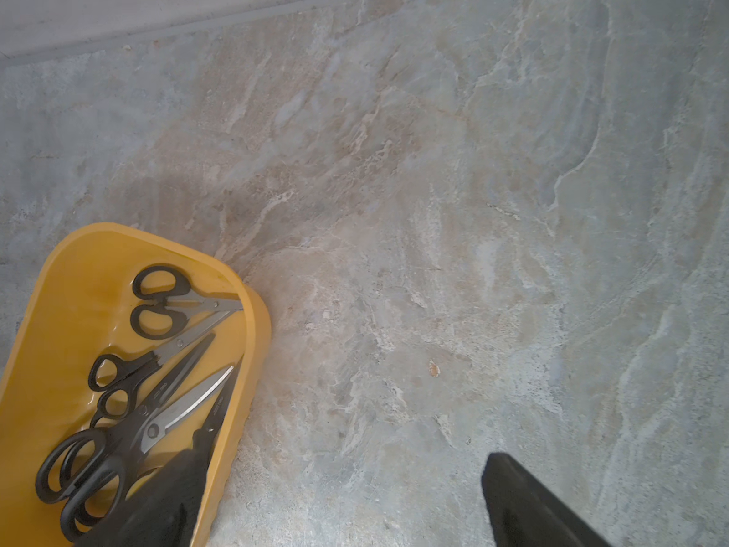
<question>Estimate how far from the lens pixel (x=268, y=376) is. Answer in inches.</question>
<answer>9.8</answer>
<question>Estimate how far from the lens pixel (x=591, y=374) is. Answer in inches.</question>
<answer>9.2</answer>
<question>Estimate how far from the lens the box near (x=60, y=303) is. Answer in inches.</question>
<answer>8.4</answer>
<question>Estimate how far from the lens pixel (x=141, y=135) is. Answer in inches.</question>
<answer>11.3</answer>
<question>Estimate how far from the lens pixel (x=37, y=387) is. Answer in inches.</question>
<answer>8.2</answer>
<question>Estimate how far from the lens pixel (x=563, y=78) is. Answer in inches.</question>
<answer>10.3</answer>
